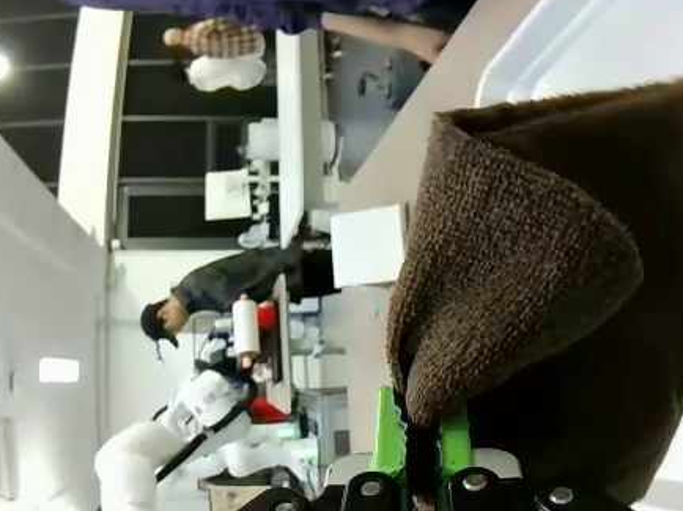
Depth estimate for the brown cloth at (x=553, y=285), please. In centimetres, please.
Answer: 10.3 cm
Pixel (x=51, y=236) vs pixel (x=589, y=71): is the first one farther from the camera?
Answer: yes
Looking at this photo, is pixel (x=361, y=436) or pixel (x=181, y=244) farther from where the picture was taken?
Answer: pixel (x=181, y=244)
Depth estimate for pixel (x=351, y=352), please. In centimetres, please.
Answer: 113.4 cm
